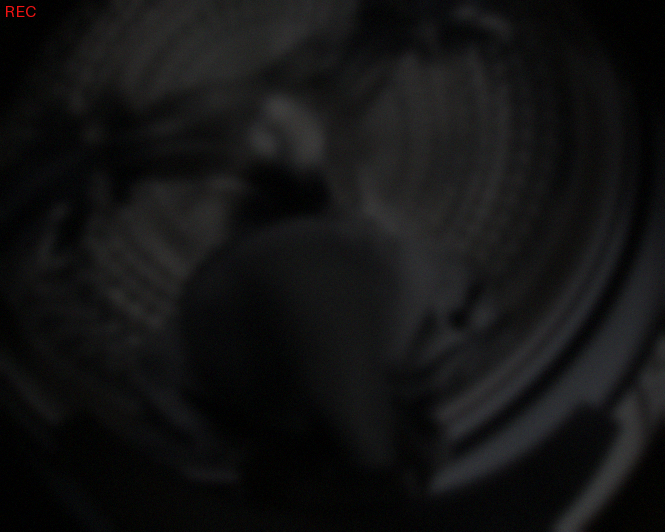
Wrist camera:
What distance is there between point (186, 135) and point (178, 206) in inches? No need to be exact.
about 3 inches
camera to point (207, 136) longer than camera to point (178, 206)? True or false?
false
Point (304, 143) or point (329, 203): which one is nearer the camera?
point (304, 143)
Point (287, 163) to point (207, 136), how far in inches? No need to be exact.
about 3 inches
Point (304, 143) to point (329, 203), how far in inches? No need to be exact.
about 3 inches
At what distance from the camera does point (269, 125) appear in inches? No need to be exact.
about 5 inches
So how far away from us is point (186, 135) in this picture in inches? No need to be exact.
about 5 inches
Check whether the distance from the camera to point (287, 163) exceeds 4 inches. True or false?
true
